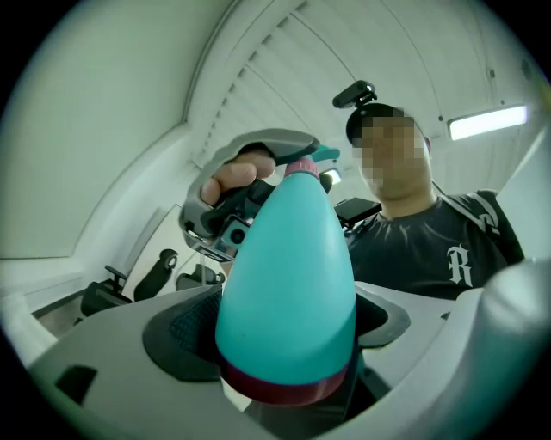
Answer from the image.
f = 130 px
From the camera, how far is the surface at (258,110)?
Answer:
Depth: 1375 millimeters.
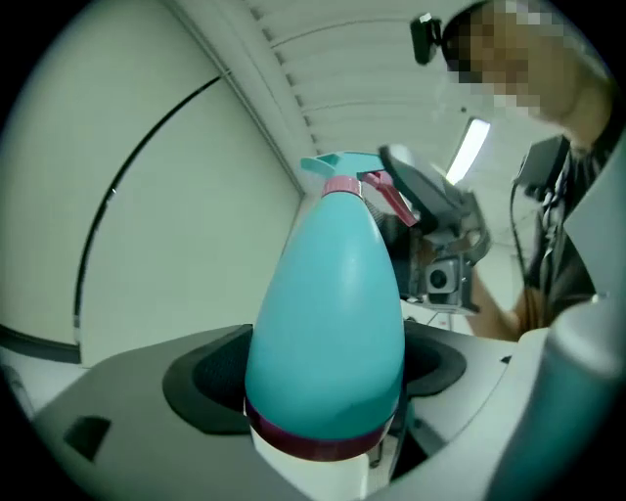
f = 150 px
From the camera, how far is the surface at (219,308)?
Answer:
Depth: 1150 millimeters.
